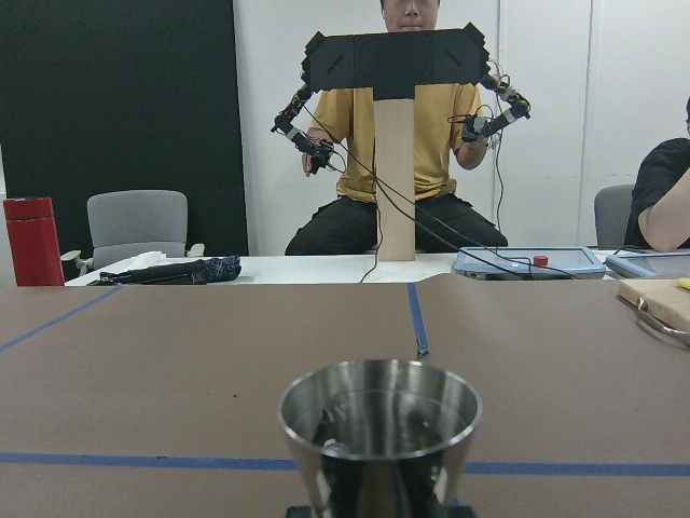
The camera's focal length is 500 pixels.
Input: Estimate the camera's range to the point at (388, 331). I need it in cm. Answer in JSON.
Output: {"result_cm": 49.5}
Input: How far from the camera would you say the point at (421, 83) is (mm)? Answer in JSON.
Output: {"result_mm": 1184}
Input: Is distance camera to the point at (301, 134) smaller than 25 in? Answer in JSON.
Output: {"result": false}
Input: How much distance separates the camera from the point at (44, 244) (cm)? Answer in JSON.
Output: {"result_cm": 75.0}
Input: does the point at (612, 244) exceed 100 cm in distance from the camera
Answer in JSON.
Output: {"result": true}
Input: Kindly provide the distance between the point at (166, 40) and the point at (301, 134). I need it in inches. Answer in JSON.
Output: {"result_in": 53.0}
